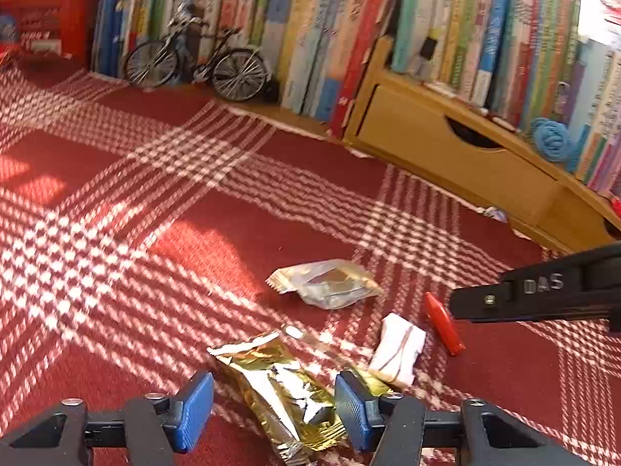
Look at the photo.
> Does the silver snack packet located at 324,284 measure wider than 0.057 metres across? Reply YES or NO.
NO
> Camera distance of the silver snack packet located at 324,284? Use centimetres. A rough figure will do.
~22 centimetres
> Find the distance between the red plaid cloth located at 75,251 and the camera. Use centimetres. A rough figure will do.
~22 centimetres
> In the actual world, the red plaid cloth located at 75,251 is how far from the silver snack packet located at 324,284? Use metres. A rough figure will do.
~0.16 metres
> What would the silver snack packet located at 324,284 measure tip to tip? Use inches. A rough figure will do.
~2 inches
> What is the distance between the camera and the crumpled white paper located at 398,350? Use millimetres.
~205 millimetres
